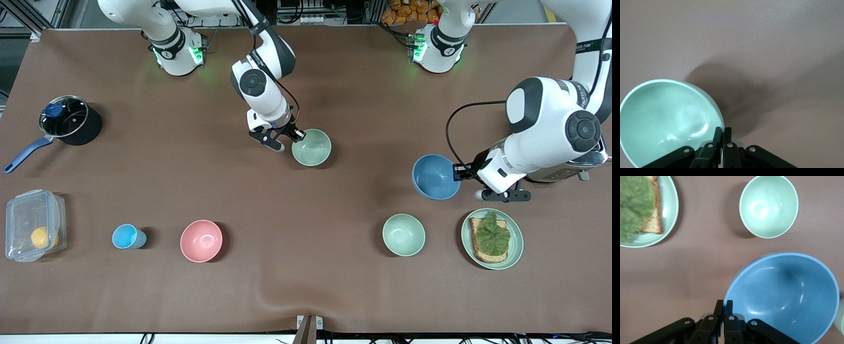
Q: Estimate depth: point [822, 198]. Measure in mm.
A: 366
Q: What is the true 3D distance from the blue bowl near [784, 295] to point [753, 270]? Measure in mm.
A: 59
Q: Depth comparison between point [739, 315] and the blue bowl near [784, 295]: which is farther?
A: blue bowl near [784, 295]
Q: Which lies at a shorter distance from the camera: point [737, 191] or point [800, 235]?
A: point [737, 191]
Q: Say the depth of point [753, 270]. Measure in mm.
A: 179
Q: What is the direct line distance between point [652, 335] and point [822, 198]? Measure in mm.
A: 462
